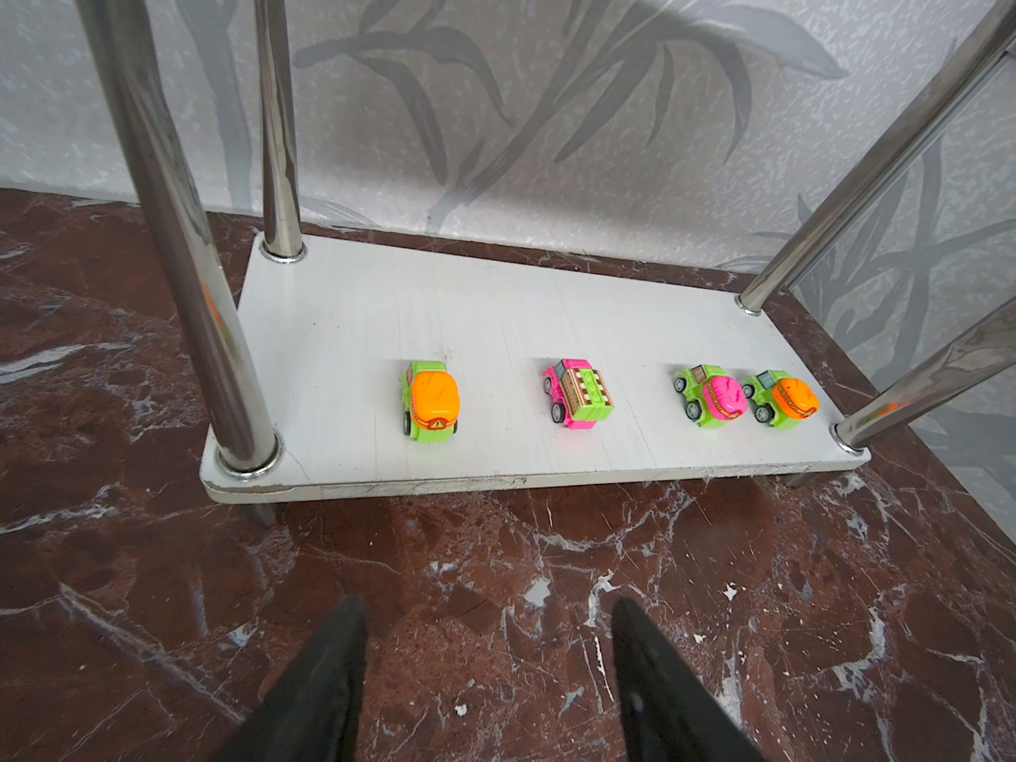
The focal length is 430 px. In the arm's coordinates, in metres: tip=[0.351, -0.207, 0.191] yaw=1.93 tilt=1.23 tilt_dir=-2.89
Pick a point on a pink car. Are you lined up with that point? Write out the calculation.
Pink car: pixel (574, 387)
Where the gripper would land if lowered vertically: (387, 730)
Offset right in the picture: about 0.080 m
Offset up in the picture: about 0.153 m
Picture right, in the arm's axes = (cos(yaw), sin(yaw)) = (cos(1.93), sin(1.93)) = (-0.352, 0.936)
Picture up, in the arm's axes = (-sin(yaw), cos(yaw)) = (-0.936, -0.352)
Move = offset right * picture right + offset up * picture up = 0.080 * (-0.352, 0.936) + 0.153 * (-0.936, -0.352) = (-0.171, 0.021) m
Goal = tip + move = (0.351, -0.207) + (-0.171, 0.021) = (0.180, -0.186) m
Distance to move = sqrt((-0.171)^2 + 0.021^2) = 0.172 m
Lined up (within 0.02 m)? 0.172 >= 0.02, so no
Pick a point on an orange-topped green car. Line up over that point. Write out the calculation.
Orange-topped green car: pixel (430, 390)
Where the gripper would land if lowered vertically: (387, 730)
Offset right in the picture: about -0.010 m (measured in the arm's xy plane; from this camera angle, the point appears right of the landing spot)
Offset up in the picture: about 0.128 m
Picture right, in the arm's axes = (cos(yaw), sin(yaw)) = (cos(1.93), sin(1.93)) = (-0.352, 0.936)
Picture up, in the arm's axes = (-sin(yaw), cos(yaw)) = (-0.936, -0.352)
Move = offset right * picture right + offset up * picture up = -0.010 * (-0.352, 0.936) + 0.128 * (-0.936, -0.352) = (-0.116, -0.054) m
Goal = tip + move = (0.351, -0.207) + (-0.116, -0.054) = (0.235, -0.261) m
Distance to move = sqrt((-0.116)^2 + (-0.054)^2) = 0.128 m
Lined up already (within 0.02 m)? 0.128 >= 0.02, so no
